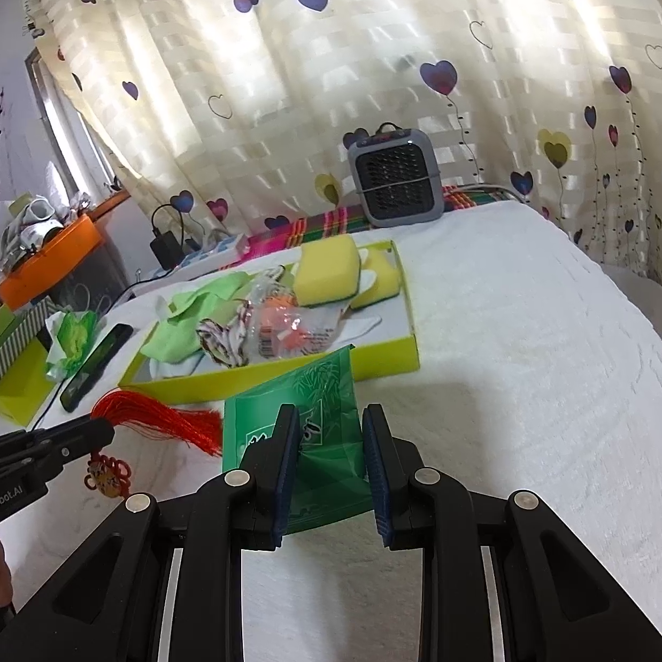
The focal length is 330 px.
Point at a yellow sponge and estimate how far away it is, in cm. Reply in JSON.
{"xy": [328, 272], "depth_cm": 24.8}
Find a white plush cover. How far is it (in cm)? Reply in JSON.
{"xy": [544, 386], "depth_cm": 18.1}
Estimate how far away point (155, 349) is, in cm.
30.0
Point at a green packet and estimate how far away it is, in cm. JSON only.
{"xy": [330, 485], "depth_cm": 10.6}
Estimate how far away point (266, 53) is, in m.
0.416
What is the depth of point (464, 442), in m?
0.176
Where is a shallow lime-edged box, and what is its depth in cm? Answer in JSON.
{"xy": [396, 355], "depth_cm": 21.9}
